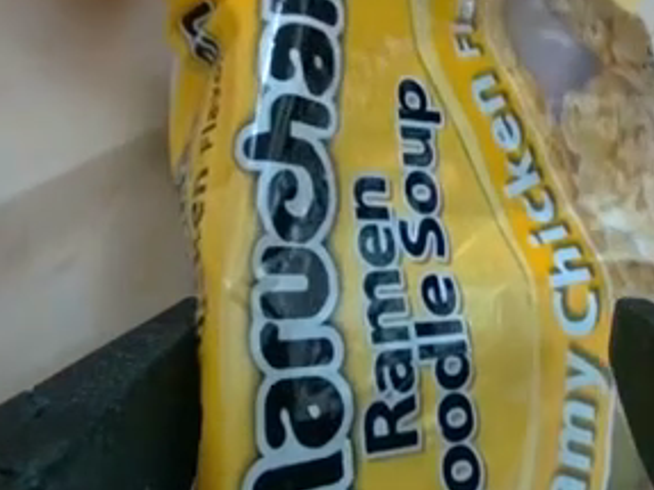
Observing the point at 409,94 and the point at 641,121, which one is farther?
the point at 641,121

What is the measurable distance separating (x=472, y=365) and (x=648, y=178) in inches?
2.26

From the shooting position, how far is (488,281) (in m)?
0.106

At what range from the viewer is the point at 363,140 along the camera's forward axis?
99 millimetres

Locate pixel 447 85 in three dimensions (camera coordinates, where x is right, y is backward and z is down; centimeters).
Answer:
(1.8, -11.1, -2.4)

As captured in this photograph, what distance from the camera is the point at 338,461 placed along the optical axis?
0.089 metres

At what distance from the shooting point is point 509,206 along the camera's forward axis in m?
0.113

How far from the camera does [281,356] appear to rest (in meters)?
0.088

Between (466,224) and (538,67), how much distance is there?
0.118 feet

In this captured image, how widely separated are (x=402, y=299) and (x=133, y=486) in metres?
0.040

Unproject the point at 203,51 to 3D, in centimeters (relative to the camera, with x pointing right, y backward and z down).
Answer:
(-1.7, -10.2, -2.7)

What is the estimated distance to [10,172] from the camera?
112 mm

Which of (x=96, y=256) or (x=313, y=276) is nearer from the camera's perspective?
(x=313, y=276)

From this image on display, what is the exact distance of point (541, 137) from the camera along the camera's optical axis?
0.120 meters

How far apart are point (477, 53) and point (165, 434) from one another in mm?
73

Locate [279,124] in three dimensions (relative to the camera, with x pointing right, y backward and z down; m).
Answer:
(-0.006, -0.091, -0.015)

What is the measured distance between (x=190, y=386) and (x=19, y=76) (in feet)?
0.188

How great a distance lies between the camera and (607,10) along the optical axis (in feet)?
0.457

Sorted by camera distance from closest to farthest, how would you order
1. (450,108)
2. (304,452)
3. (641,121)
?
(304,452) → (450,108) → (641,121)

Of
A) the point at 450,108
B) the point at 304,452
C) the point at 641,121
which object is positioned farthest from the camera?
the point at 641,121

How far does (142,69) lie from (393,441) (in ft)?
0.244

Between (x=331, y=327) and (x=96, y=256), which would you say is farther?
(x=96, y=256)

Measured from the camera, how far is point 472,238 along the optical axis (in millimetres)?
107
